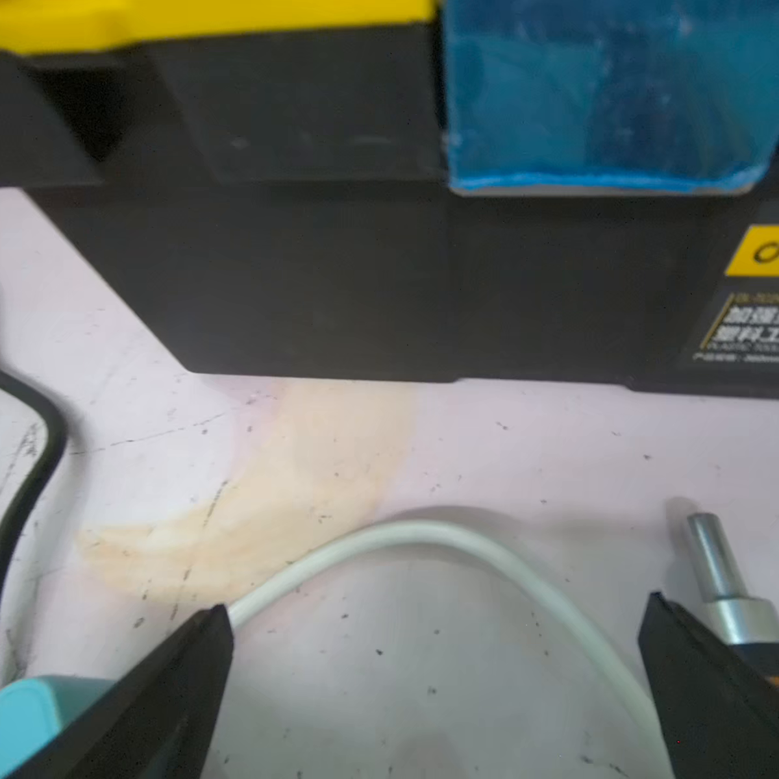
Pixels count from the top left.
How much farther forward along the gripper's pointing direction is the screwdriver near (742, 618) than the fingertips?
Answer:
The screwdriver near (742, 618) is 17 mm ahead.
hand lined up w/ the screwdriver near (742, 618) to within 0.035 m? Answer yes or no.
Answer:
no
